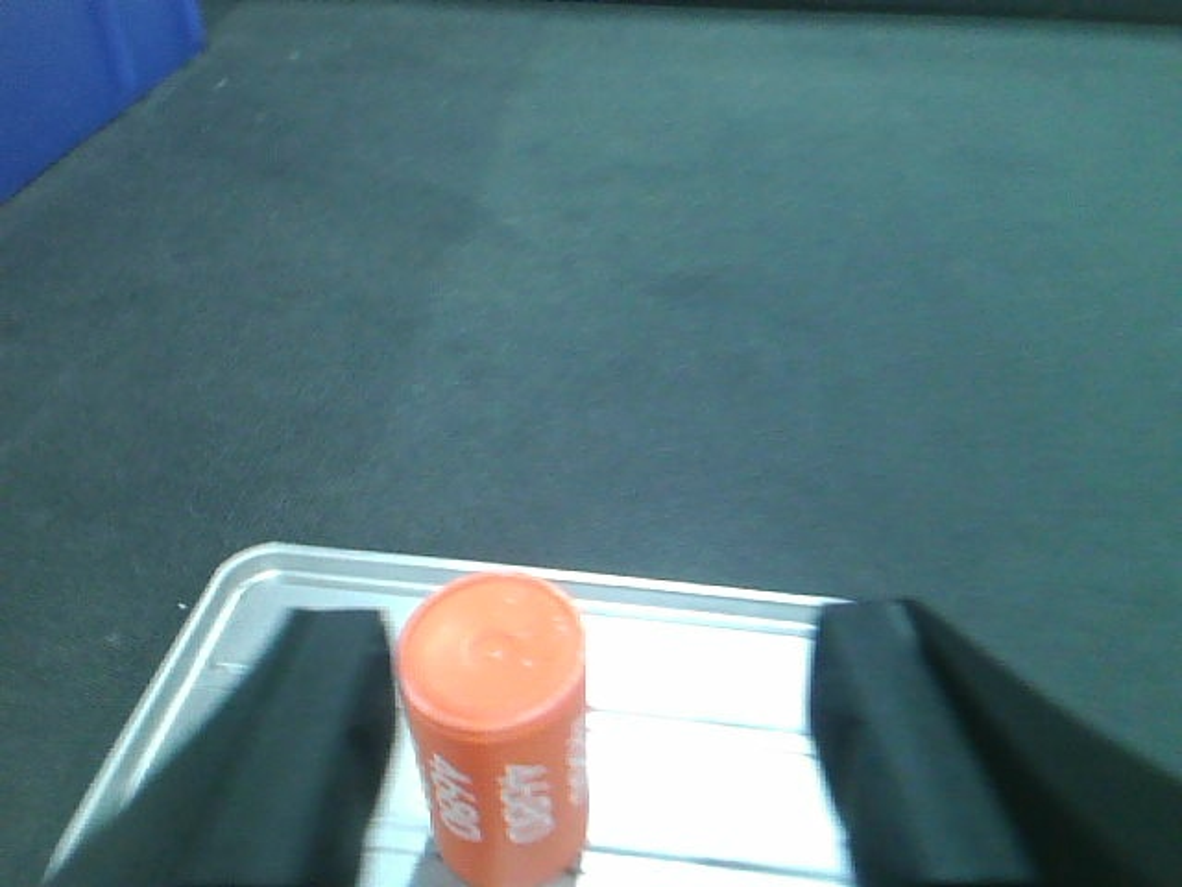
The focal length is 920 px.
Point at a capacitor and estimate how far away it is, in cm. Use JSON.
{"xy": [495, 732], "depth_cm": 19.9}
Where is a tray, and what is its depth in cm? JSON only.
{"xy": [739, 686], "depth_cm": 29.6}
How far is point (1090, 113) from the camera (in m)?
0.643
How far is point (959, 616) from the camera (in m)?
0.318
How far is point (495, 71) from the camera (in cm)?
70.3
